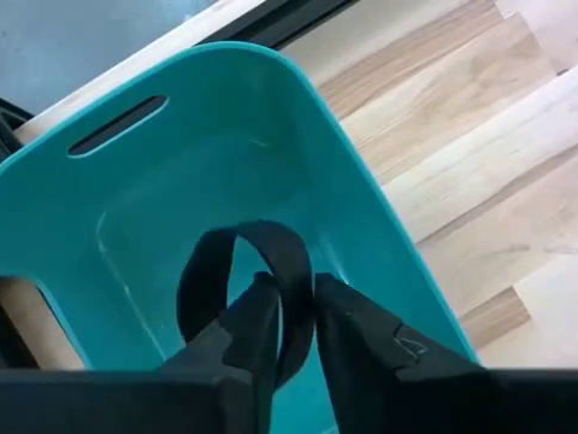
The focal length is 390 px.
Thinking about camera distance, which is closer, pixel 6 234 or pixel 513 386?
pixel 513 386

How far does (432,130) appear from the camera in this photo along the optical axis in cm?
22.9

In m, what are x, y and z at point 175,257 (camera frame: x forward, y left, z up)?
(0.217, 0.065, -0.023)

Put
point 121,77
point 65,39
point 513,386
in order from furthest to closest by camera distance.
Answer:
point 65,39 > point 121,77 > point 513,386

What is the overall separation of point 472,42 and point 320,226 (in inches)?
5.37

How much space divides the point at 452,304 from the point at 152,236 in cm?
17.5

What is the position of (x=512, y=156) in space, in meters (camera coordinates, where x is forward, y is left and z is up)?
(0.232, -0.127, 0.035)

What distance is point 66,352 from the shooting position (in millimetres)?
216

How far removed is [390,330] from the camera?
0.07m

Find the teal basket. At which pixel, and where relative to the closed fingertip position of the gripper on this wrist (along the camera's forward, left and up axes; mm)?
(174,157), offset (100, 65, 53)

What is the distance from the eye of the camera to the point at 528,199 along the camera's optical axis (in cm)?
23.2

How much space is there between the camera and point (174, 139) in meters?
0.20

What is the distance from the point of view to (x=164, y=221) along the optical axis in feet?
0.71

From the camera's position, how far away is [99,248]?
8.24 inches

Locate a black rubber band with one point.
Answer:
(233, 261)

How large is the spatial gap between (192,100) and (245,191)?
63 mm

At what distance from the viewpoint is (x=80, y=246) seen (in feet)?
0.65

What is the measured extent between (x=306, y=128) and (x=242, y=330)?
116 millimetres
